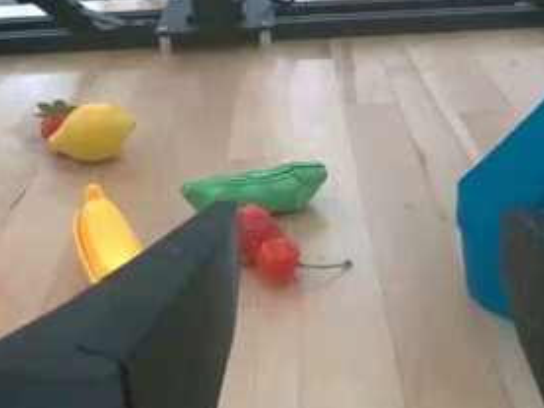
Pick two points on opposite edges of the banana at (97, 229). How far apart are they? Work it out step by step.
True size ~ 3.0 cm
Edge pixels: (75, 245), (121, 214)
Size in pixels = sqrt((121 - 75)**2 + (245 - 214)**2) = 55 px
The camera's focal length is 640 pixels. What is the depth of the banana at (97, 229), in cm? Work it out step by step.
Depth = focal length * true size / size in pixels = 640 * 3.0 / 55 = 34.9 cm
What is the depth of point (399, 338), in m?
0.330
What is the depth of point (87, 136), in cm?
47.3
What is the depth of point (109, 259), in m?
0.342
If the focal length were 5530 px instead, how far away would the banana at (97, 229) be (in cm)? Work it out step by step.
Depth = focal length * true size / size in pixels = 5530 * 3.0 / 55 = 301.6 cm
